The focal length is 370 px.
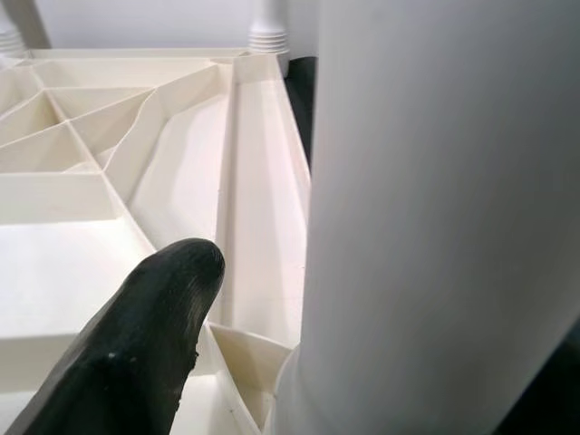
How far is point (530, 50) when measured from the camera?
1.69 inches

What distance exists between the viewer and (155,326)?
6.1 cm

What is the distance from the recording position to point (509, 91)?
0.149 feet

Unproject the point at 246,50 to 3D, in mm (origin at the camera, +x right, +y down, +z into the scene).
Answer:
(-58, -217, 483)

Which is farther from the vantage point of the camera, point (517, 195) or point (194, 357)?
point (194, 357)

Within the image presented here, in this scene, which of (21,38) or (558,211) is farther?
(21,38)

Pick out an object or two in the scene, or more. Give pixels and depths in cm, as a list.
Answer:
- leg [444, 218]: 5.5 cm

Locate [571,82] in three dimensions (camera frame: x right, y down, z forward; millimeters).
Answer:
(33, -16, 43)

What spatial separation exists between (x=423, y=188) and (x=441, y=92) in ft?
0.045

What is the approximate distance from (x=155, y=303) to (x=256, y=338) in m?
0.051

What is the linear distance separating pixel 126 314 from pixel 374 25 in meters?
0.068

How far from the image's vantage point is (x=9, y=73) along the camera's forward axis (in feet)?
1.270

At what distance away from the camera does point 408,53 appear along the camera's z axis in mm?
60

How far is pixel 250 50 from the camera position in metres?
0.481

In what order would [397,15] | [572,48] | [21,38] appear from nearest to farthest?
[572,48] < [397,15] < [21,38]

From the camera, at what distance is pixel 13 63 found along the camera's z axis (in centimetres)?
41.0

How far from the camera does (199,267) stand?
81 mm
